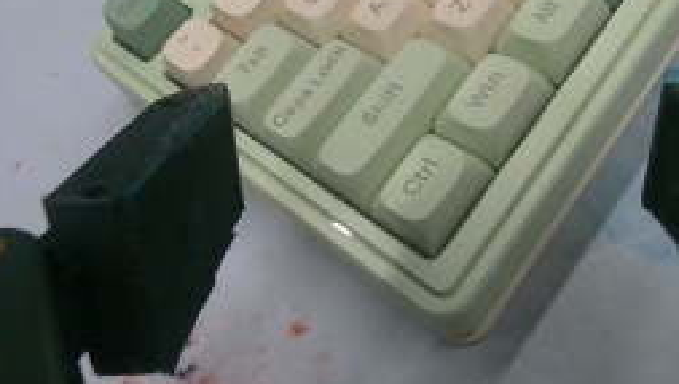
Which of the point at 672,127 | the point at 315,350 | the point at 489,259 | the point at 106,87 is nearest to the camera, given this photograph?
the point at 672,127

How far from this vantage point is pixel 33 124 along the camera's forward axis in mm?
228

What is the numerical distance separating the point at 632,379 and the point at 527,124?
2.22 inches

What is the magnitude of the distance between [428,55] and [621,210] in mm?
57

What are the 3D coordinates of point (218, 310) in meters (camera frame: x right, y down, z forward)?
(-0.031, 0.031, 0.161)

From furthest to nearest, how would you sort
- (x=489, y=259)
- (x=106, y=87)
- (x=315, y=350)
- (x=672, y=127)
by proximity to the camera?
(x=106, y=87) > (x=315, y=350) > (x=489, y=259) > (x=672, y=127)

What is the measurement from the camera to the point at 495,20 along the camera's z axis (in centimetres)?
12.9

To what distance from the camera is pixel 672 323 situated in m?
0.114

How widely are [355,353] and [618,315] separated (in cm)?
6.0

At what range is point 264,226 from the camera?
166 millimetres

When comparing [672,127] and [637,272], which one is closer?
[672,127]

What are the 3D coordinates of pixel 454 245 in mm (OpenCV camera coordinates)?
(24, 11, 117)

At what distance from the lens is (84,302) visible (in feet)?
0.261

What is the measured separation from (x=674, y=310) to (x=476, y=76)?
6.4 centimetres

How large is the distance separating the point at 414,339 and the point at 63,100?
16.4cm

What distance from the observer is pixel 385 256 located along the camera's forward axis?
12.3 cm

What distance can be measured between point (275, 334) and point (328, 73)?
0.066 meters

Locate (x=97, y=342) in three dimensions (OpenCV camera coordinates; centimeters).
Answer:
(-3.1, 2.0, 8.2)

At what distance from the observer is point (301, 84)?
0.141 meters

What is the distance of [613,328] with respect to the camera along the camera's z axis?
0.118 m

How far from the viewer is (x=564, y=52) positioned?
0.393ft

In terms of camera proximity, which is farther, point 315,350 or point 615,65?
point 315,350
